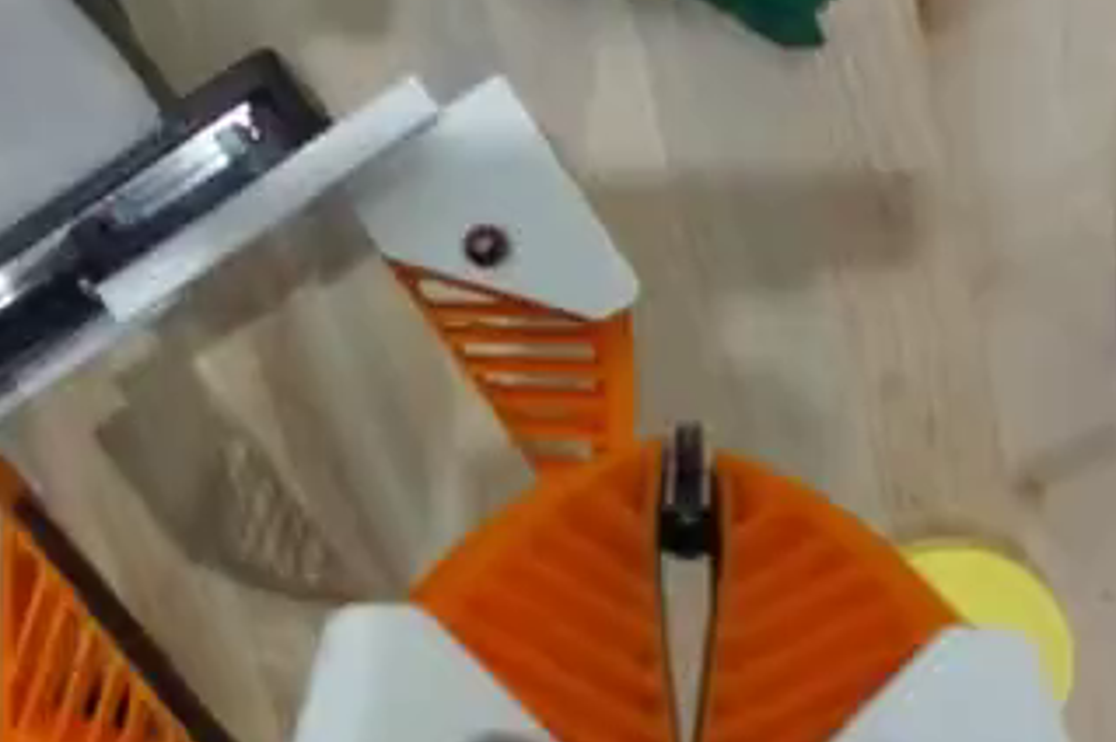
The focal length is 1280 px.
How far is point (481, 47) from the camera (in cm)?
41.7
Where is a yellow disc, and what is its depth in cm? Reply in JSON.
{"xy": [995, 589], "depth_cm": 44.8}
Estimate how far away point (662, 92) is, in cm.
42.3
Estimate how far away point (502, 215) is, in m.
0.258
